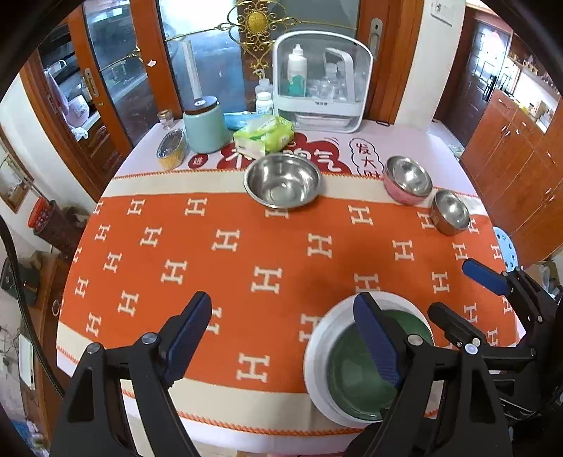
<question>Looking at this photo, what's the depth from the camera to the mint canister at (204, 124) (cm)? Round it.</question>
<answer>Close to 46 cm.</answer>
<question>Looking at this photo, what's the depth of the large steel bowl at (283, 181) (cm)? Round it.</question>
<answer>Close to 46 cm.</answer>
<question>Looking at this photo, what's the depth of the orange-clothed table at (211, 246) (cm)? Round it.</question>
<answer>Close to 39 cm.</answer>
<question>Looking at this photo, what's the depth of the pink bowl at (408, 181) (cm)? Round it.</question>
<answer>Close to 43 cm.</answer>
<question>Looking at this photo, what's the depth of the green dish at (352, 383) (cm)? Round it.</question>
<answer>Close to 25 cm.</answer>
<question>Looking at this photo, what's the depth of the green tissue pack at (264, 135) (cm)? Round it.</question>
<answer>Close to 47 cm.</answer>
